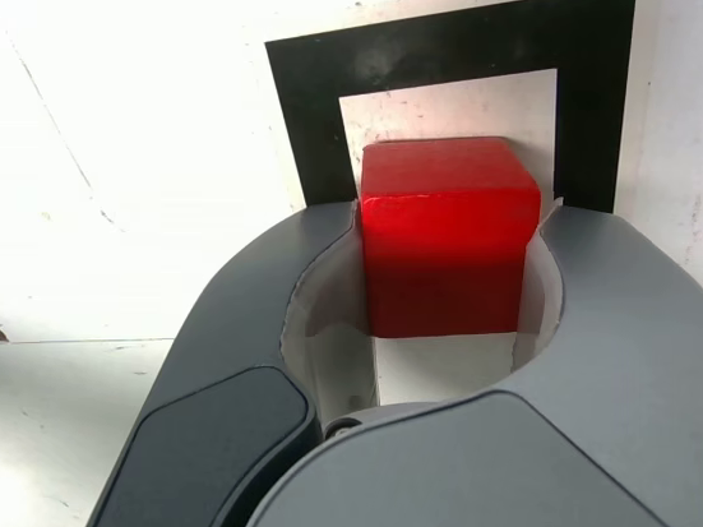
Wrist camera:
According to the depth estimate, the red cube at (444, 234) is 11 centimetres from the camera.
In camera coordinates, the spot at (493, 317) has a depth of 12 centimetres.
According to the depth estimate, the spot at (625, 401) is 6 centimetres from the camera.
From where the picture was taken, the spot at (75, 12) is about 14 centimetres away.
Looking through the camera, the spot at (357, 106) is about 15 centimetres away.
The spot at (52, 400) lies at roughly 26 centimetres from the camera.
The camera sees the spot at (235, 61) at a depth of 15 centimetres.
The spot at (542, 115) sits 14 centimetres from the camera.
